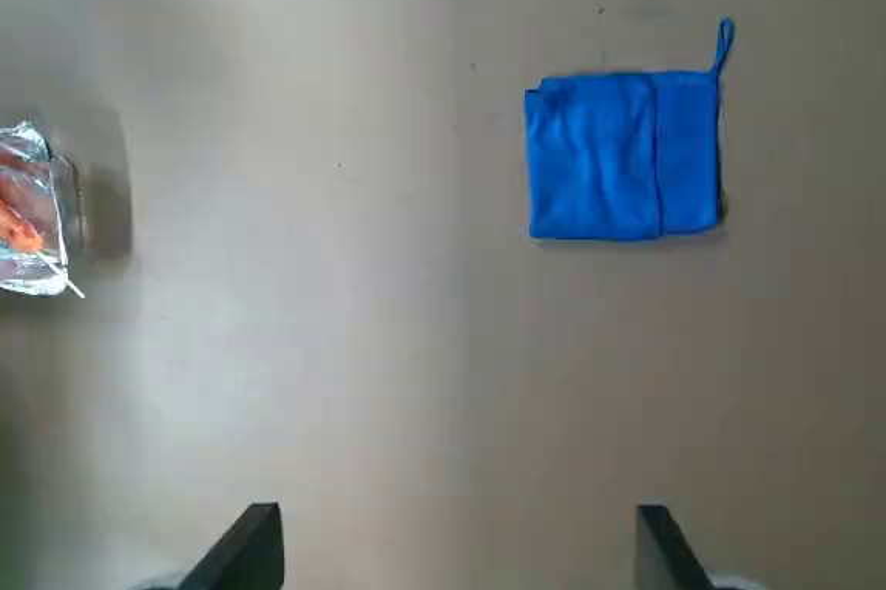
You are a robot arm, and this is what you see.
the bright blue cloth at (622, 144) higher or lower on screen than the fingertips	higher
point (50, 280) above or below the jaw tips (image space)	above
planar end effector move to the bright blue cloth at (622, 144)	12.1 centimetres right, 15.0 centimetres up
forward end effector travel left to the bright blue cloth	40.1 centimetres
